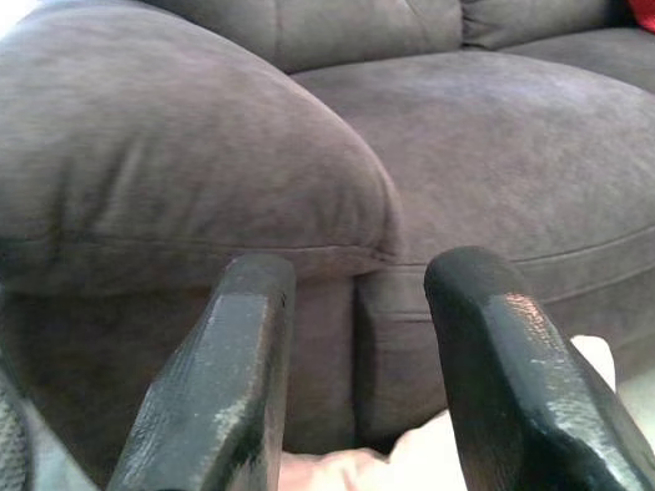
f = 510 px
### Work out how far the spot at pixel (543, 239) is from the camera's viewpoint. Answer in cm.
42.6 cm.

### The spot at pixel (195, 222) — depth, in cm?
24.2 cm.

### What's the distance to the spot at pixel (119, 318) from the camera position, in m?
0.290 m.

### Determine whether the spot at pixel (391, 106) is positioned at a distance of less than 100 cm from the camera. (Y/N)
Y.

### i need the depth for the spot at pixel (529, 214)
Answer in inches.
16.9 in.

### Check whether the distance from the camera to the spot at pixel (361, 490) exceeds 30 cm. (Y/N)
Y.

